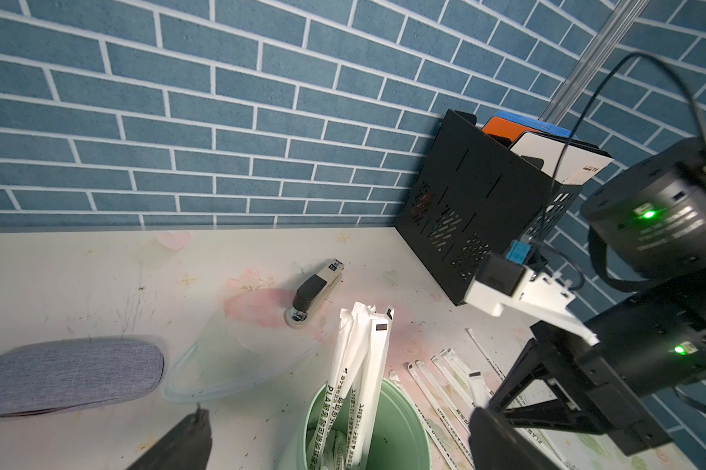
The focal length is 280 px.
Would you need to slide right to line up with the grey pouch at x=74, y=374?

No.

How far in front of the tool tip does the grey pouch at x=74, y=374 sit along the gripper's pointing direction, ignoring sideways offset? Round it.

Looks like 6in.

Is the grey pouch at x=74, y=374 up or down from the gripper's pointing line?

Move the gripper down.

